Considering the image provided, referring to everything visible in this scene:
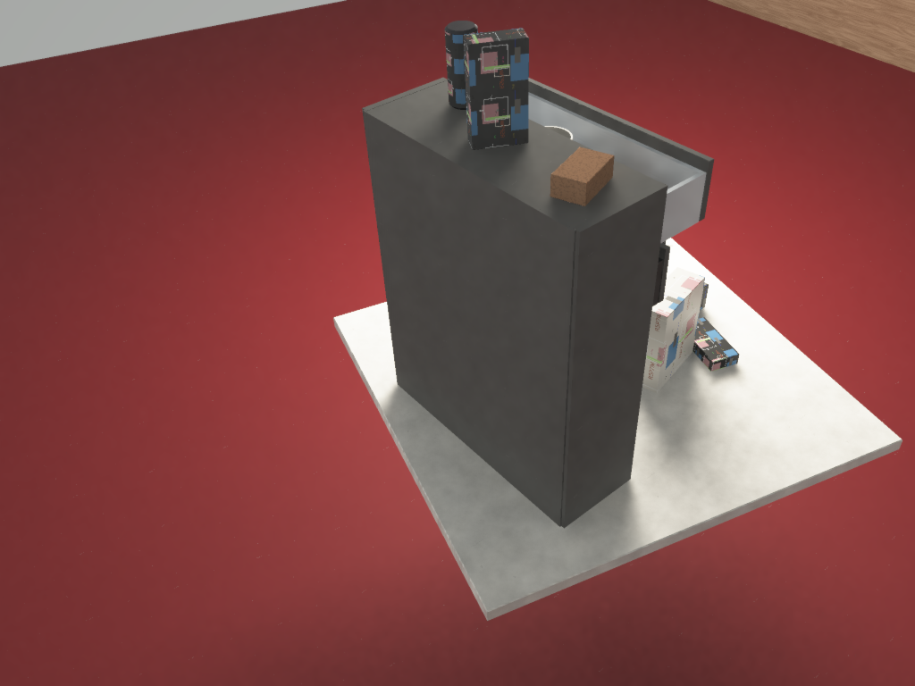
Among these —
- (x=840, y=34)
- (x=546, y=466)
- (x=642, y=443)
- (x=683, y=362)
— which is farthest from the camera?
(x=840, y=34)

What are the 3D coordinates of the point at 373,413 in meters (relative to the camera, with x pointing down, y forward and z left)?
(0.231, 2.848, 0.278)

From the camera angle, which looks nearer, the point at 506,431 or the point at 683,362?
the point at 506,431

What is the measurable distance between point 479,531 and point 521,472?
0.440 feet

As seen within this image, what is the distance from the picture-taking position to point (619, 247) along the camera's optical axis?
123.9 cm

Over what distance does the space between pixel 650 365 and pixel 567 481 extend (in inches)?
16.34

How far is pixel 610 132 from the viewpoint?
1447 mm

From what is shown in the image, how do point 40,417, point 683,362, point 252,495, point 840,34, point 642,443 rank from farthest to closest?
point 840,34, point 40,417, point 252,495, point 683,362, point 642,443

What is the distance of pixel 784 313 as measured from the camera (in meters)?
3.14

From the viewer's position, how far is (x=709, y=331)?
1930 mm

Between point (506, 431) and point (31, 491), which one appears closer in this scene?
point (506, 431)

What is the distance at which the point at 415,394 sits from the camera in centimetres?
183.4

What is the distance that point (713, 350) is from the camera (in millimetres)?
1882

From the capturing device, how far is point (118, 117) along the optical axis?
4638 millimetres

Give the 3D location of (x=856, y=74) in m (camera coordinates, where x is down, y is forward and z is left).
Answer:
(-1.433, 4.610, -2.129)

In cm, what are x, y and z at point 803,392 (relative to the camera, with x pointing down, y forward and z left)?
(10.4, 181.3, -72.7)

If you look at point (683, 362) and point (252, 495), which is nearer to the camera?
point (683, 362)

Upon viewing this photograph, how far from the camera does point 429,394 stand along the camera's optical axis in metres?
1.78

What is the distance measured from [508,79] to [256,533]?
1.67 metres

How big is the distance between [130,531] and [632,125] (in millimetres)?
1896

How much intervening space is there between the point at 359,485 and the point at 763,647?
1.20 meters

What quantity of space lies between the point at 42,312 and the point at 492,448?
2.41 m

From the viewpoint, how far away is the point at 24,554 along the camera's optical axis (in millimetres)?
2481
